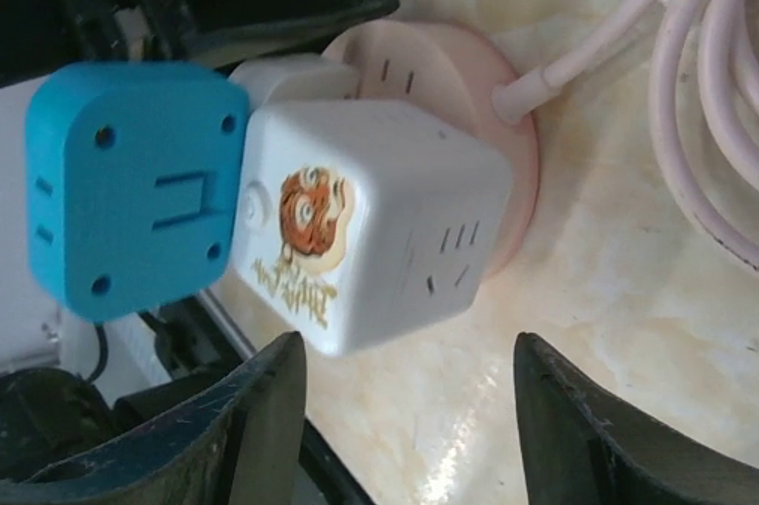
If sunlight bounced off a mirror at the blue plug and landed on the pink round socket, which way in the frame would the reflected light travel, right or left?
right
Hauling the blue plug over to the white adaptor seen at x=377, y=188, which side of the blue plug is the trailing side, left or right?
left
